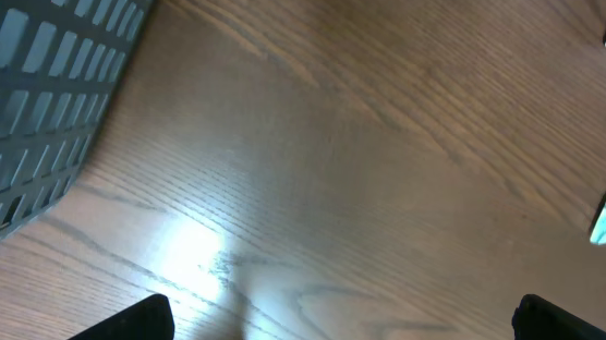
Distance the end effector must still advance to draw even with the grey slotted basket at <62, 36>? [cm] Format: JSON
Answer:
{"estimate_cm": 13.7}
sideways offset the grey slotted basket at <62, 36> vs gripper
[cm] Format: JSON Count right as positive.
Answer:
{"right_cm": -15.1}
